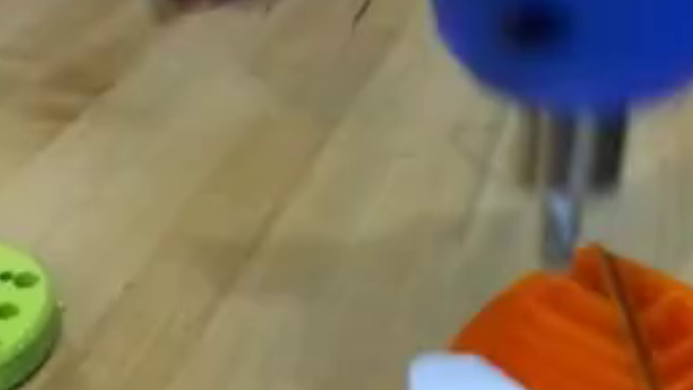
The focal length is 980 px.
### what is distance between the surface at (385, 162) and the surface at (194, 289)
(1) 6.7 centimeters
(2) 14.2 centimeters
2

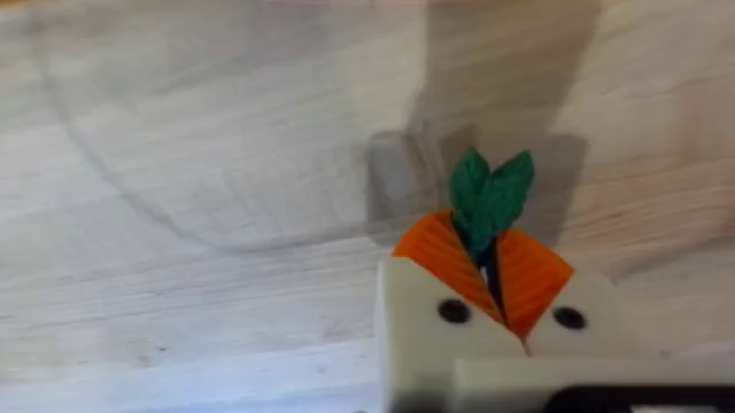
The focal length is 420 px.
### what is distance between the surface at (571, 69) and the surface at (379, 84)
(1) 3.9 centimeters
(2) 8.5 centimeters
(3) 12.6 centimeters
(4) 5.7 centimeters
2

